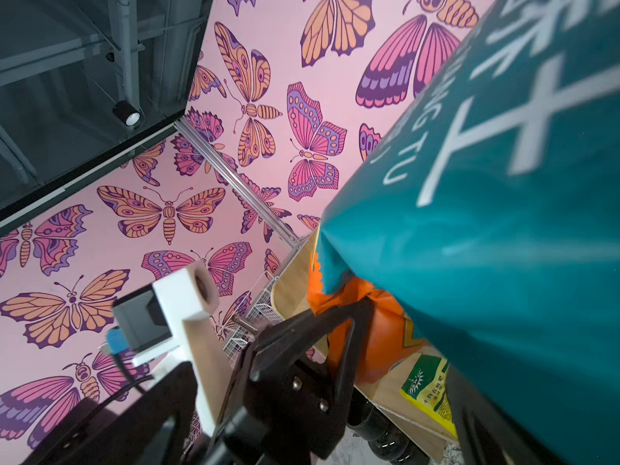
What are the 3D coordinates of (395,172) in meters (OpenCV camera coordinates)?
(0.027, -0.018, 0.080)

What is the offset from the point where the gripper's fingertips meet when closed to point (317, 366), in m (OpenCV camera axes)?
(-0.001, 0.033, 0.077)

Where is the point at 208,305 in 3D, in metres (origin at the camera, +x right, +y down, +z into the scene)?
(-0.060, 0.041, 0.161)

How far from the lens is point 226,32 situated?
57.8 centimetres

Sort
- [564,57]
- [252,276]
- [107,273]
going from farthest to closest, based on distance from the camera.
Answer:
1. [252,276]
2. [107,273]
3. [564,57]

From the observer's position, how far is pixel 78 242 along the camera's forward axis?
0.682m

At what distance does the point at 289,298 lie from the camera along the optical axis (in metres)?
0.435

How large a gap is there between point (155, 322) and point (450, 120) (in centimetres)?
16.9

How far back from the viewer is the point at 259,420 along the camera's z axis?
13.0 centimetres

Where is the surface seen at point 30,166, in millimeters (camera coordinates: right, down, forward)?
(-2376, -523, 2344)

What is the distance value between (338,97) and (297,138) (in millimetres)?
163

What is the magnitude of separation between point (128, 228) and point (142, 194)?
0.326 ft

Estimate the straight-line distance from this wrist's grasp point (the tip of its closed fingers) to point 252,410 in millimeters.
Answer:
59

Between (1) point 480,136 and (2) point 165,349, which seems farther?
(2) point 165,349

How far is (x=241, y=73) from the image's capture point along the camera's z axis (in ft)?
2.060

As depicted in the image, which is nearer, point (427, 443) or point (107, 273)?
point (427, 443)

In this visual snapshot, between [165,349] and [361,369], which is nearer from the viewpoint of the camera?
[165,349]

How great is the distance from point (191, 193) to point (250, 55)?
433 mm

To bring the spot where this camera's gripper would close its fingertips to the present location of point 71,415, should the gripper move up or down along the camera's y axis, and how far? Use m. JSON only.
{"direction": "down", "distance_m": 0.042}

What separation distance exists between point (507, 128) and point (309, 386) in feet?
0.511

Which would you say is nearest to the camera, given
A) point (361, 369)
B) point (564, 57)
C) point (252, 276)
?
point (564, 57)

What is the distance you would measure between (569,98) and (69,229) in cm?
90.2

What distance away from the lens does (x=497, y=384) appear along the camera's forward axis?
5.7cm

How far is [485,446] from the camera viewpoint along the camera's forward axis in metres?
0.078

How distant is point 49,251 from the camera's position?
2.138ft

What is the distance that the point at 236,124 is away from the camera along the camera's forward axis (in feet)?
2.445

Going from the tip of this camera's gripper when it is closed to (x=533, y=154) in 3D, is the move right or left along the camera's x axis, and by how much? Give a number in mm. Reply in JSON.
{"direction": "right", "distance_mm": 36}
